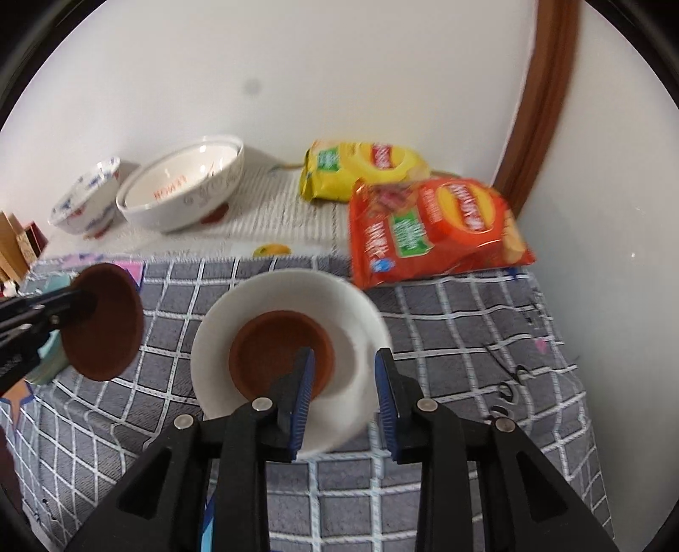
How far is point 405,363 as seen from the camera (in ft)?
0.646

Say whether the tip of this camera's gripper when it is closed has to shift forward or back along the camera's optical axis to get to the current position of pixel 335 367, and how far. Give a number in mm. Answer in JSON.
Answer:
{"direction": "forward", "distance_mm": 45}

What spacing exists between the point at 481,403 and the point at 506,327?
87 mm

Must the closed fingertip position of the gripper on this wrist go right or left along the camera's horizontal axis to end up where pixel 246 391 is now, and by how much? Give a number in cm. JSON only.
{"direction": "left", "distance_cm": 6.6}

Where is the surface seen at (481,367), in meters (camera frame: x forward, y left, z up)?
(0.195, -0.117, -0.066)

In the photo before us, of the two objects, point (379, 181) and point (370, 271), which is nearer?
point (370, 271)

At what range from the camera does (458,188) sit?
242mm

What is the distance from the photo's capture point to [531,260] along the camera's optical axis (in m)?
0.237

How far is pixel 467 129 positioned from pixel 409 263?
1.061 ft

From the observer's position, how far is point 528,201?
38.0cm

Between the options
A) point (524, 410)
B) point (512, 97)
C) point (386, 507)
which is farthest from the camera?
point (512, 97)

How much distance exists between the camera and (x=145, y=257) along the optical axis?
0.251 metres

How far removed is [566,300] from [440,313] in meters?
0.272

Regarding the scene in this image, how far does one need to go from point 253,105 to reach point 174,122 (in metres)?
0.145

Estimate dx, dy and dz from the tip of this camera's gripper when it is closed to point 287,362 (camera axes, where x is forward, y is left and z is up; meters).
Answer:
(0.044, 0.041, -0.014)

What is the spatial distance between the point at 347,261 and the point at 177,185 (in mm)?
316

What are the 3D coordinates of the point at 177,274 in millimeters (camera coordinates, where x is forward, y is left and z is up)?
(242, 181, 16)

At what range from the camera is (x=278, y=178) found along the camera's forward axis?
363mm

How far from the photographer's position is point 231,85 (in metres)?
0.277

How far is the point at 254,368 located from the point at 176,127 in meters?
0.421

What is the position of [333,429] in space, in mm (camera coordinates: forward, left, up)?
(131, 6, -78)

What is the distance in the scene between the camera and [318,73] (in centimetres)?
28.2

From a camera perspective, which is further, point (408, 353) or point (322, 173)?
point (322, 173)

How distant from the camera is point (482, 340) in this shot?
0.215m

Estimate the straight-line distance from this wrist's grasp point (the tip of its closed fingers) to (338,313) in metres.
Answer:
0.058

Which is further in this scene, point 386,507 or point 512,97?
point 512,97

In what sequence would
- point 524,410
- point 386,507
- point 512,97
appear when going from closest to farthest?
point 386,507 < point 524,410 < point 512,97
